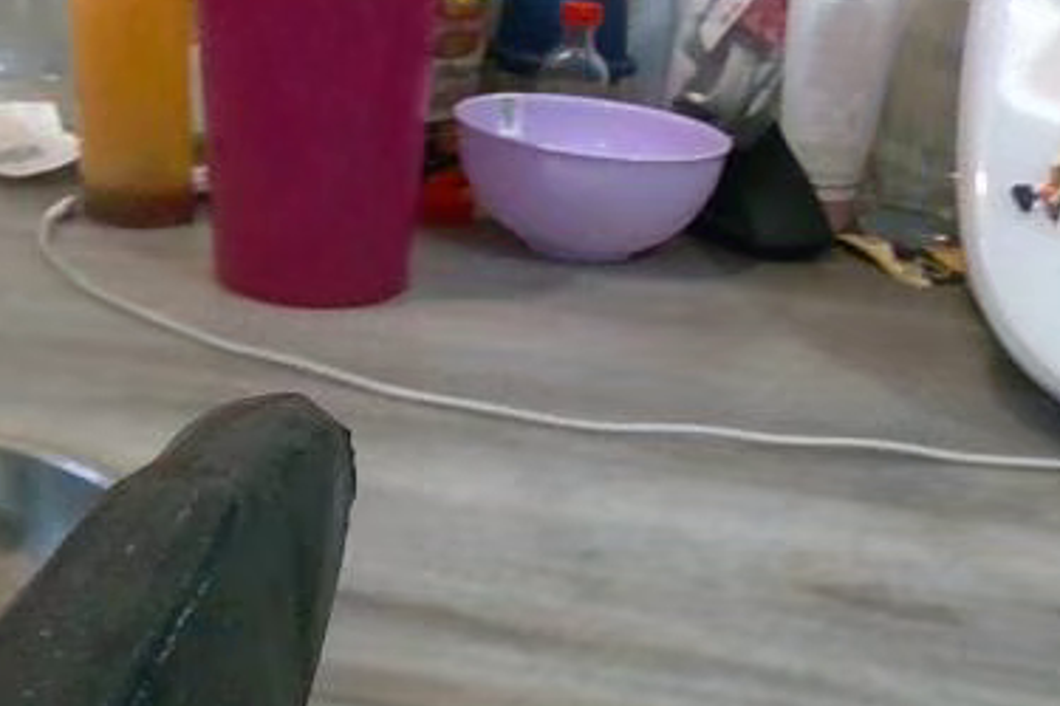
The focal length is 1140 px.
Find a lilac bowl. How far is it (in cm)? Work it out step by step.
Position in the image: (595, 182)
Opposite edges: (464, 167), (712, 192)
Size in the image = √((712 - 464)² + (192 - 167)²) = 249 px
Actual size ≈ 11.8 cm
Distance from the camera = focal length × actual size / size in the image = 1140 × 11.8 / 249 = 54.0 cm
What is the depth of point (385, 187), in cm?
45.8
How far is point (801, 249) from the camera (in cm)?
59.7
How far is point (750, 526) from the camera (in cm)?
34.4
